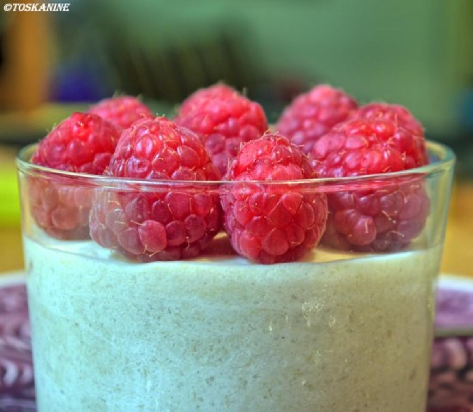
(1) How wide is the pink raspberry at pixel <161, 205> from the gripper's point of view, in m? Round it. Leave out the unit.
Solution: 0.02
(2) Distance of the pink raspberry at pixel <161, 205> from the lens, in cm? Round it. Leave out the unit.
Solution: 19
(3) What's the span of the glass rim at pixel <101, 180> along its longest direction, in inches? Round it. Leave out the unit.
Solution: 3
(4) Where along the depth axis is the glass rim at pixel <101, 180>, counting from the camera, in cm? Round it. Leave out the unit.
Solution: 19
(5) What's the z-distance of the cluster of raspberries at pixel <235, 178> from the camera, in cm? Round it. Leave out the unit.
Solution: 19
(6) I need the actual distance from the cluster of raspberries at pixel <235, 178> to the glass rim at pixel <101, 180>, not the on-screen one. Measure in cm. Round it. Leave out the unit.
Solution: 2
